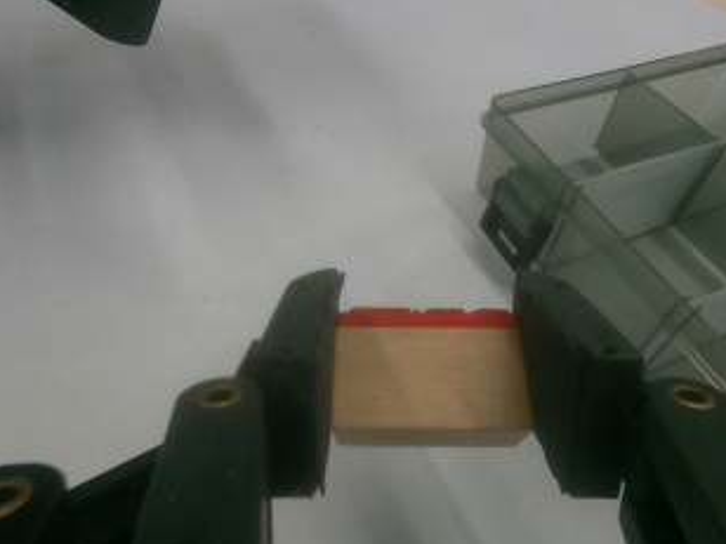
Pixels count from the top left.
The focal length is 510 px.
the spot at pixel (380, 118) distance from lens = 25 centimetres.
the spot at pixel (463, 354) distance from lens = 8 centimetres.
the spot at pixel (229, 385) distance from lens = 7 centimetres.
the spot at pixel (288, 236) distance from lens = 20 centimetres.
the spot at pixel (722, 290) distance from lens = 13 centimetres.
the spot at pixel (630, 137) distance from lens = 20 centimetres.
